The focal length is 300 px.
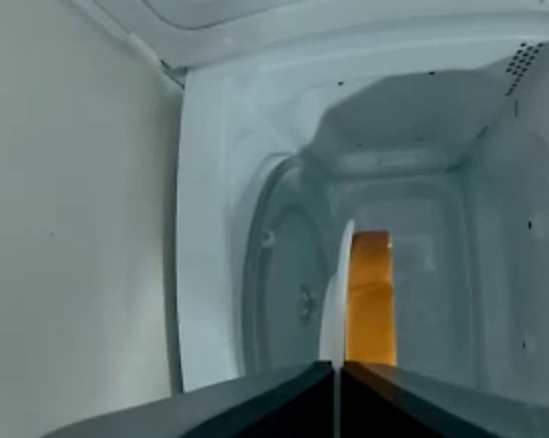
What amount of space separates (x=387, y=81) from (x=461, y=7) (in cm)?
9.0

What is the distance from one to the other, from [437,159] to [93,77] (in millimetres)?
337

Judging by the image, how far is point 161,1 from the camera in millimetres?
119

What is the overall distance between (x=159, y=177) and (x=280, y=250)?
0.297 ft

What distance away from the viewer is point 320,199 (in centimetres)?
35.0

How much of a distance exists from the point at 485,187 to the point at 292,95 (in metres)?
0.233

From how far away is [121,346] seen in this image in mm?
134

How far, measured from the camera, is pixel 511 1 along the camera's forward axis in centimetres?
9.3

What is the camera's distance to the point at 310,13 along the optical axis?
124 millimetres

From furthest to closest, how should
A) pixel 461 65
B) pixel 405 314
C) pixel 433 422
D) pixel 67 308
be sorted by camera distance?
pixel 405 314 > pixel 461 65 > pixel 67 308 > pixel 433 422

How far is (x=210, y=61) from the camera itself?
164mm

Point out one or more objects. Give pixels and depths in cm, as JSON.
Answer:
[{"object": "orange food", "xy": [373, 296], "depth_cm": 12.6}]

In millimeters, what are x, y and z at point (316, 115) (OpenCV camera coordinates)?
(33, -86, 241)

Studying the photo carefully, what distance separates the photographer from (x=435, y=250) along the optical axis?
13.75 inches

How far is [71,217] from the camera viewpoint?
121 mm

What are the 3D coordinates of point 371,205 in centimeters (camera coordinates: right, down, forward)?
(12.7, -1.8, 38.8)

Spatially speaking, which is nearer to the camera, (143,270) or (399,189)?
(143,270)

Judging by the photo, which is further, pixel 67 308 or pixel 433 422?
pixel 67 308
